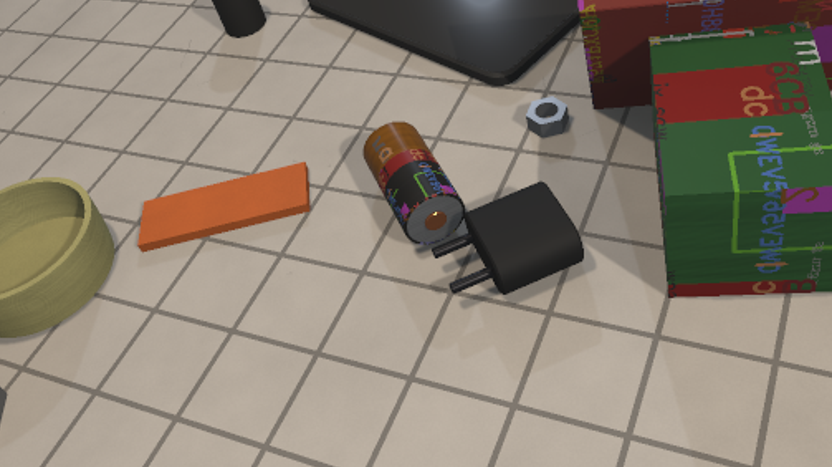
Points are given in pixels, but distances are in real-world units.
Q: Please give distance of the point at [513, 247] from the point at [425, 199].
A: 4.0 centimetres
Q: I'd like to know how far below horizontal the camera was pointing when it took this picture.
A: 47 degrees
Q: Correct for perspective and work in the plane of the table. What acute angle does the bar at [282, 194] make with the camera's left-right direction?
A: 7 degrees
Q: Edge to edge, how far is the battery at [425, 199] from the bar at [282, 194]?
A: 2.9 centimetres
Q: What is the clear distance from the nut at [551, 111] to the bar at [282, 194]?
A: 10.0 centimetres
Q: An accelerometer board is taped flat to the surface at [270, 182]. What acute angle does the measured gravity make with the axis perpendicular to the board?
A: 0 degrees
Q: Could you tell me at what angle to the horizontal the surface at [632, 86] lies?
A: 68 degrees
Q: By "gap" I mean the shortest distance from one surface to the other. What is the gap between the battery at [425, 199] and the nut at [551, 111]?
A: 4.6 centimetres
